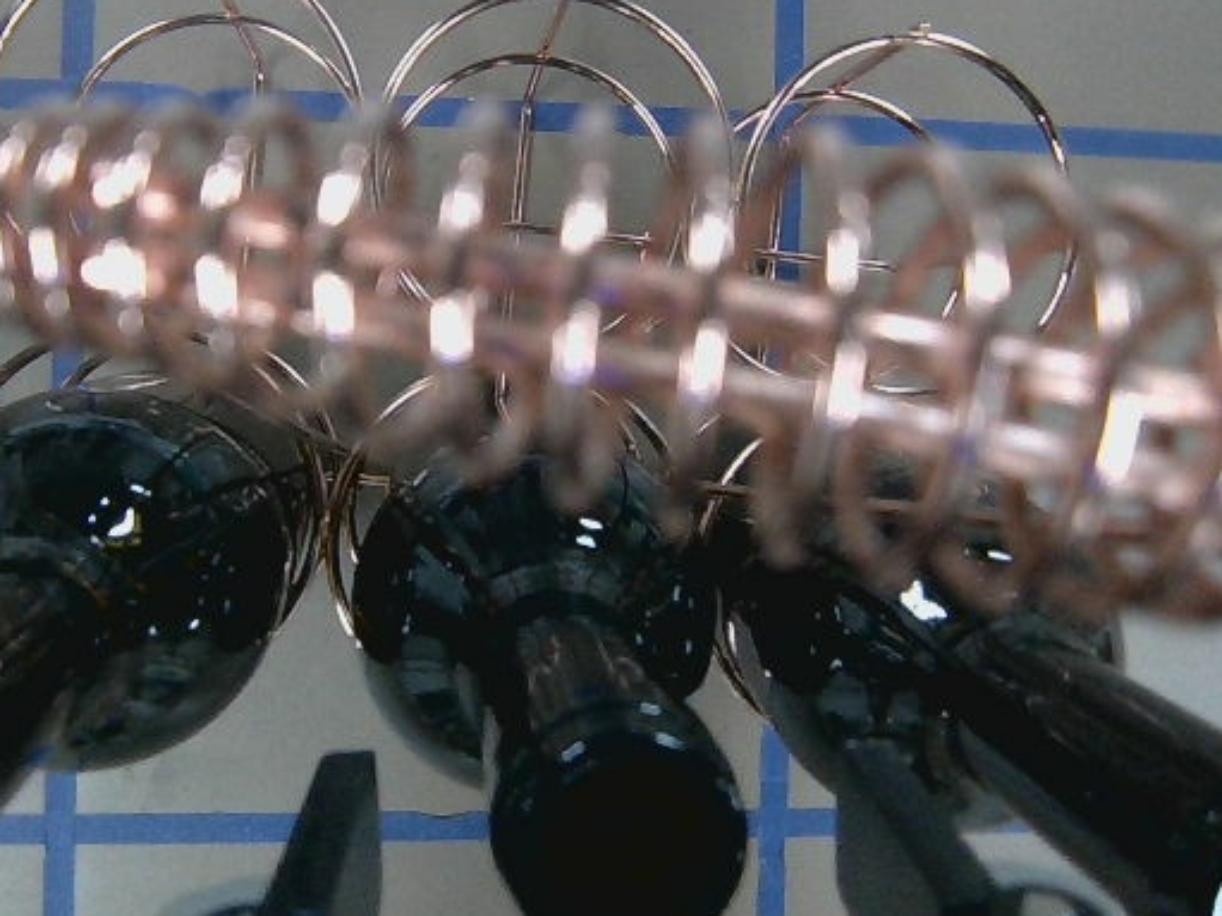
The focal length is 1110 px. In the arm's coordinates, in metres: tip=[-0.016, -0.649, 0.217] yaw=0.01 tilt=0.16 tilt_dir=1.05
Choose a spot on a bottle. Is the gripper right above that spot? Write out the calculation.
Bottle: at (89, 558)
Spot straight below the gripper: (605, 798)
Error right in the image: about -0.081 m
Error up in the image: about 0.035 m
Image right, in the arm's axes = (cos(yaw), sin(yaw)) = (cos(0.01), sin(0.01)) = (1.000, 0.010)
Image up, in the arm's axes = (-sin(yaw), cos(yaw)) = (-0.010, 1.000)
Move = error right * image right + error up * image up = -0.081 * (1.000, 0.010) + 0.035 * (-0.010, 1.000) = (-0.081, 0.034) m
New position = tip + move = (-0.016, -0.649) + (-0.081, 0.034) = (-0.097, -0.615) m
Distance to move = sqrt((-0.081)^2 + 0.034^2) = 0.088 m
Lined up (within 0.02 m)? 0.088 >= 0.02, so no
